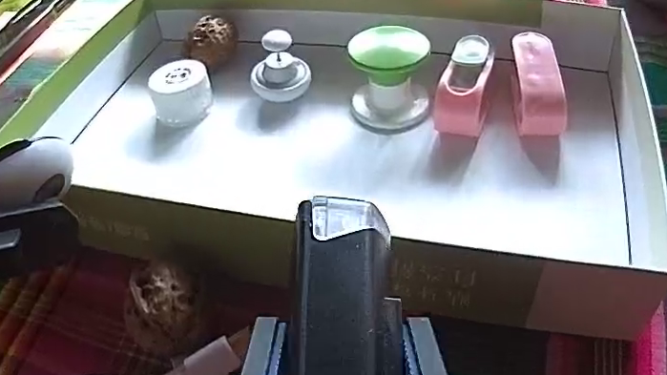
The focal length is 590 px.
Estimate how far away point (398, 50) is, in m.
0.23
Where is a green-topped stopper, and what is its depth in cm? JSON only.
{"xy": [386, 77], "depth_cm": 23.1}
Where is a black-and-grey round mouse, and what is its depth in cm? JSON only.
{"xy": [20, 172], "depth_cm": 14.4}
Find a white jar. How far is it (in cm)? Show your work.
Position in the image: (180, 92)
Opposite edges: (152, 102), (211, 86)
Apparent span = √((211 - 152)² + (102 - 86)²) = 61 px
Physical span ≈ 2.7 cm
Distance from the camera = focal length · physical span / apparent span = 590 · 2.7 / 61 = 26.1 cm
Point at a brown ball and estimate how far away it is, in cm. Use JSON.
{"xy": [212, 39], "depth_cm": 26.8}
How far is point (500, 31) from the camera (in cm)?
25.7
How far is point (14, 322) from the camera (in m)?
0.19
